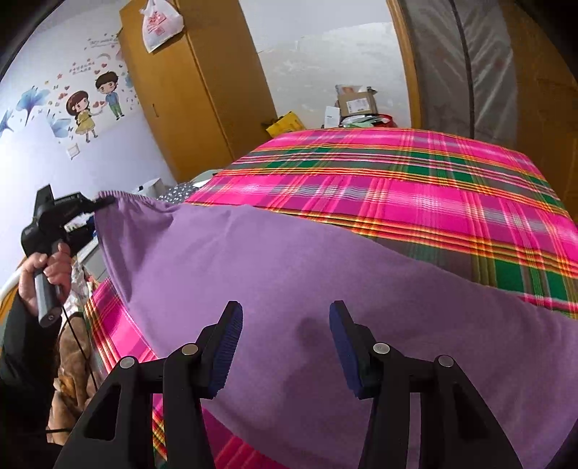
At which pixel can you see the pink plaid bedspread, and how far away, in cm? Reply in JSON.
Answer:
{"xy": [415, 187], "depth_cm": 26.8}

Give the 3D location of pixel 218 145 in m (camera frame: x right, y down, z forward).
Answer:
(-0.419, -0.612, 1.182)

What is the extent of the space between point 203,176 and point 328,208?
867 mm

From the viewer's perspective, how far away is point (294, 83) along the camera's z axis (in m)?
1.220

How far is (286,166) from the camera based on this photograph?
0.430 meters

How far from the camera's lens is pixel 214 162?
4.196 ft

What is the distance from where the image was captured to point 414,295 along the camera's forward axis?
0.146m

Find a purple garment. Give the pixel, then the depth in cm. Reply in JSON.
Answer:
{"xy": [289, 288], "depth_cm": 19.0}

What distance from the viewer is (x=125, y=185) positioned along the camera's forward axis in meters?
1.354

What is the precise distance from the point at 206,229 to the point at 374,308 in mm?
240

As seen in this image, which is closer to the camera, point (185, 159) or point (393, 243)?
point (393, 243)

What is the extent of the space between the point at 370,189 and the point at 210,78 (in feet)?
3.934

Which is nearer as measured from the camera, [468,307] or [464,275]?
[468,307]

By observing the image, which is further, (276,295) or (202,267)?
(202,267)

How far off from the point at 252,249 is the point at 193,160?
134.1cm

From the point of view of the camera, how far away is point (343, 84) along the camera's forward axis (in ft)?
3.520

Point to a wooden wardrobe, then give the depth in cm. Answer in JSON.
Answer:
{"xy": [188, 90], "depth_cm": 93.3}

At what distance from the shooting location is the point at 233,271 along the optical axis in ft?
0.743

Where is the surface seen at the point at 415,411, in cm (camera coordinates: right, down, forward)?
(7.8, 9.9, 9.1)

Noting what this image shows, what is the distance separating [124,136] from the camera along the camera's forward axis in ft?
4.024
